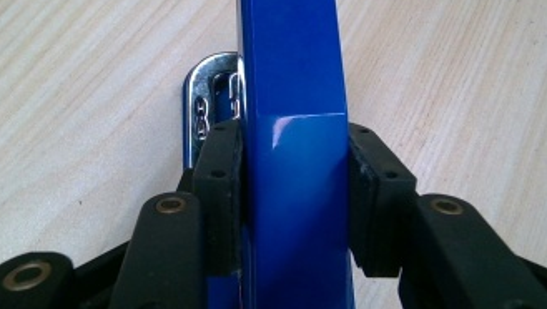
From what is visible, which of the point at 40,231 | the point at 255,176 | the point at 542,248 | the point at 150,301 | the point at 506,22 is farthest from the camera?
the point at 506,22

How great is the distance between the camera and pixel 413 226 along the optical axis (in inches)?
2.96

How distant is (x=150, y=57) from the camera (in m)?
0.144

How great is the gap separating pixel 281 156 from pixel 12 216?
97 millimetres

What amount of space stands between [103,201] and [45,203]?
1.9cm

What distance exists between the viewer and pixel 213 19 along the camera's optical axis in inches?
6.09

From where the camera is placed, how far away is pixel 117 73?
0.140 metres

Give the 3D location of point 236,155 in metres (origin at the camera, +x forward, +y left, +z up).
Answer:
(0.088, 0.009, 0.000)

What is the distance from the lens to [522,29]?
179 millimetres

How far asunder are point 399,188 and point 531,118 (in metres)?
0.126

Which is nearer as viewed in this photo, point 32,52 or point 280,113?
point 280,113

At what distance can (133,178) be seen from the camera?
0.421 ft

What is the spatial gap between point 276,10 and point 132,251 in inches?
2.63

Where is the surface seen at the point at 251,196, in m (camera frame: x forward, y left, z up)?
(0.089, 0.005, -0.010)

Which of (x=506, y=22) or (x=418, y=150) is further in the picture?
(x=506, y=22)

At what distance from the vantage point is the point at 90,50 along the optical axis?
141 mm

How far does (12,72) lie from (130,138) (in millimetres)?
53

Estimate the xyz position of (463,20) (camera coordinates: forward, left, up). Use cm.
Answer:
(17.5, -9.2, 6.5)

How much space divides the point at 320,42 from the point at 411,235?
0.051m

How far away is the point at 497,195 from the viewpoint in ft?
0.486

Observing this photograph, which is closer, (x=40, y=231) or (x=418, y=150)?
(x=40, y=231)

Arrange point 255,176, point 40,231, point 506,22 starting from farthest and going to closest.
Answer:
point 506,22
point 40,231
point 255,176

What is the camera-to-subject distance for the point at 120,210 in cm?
12.4
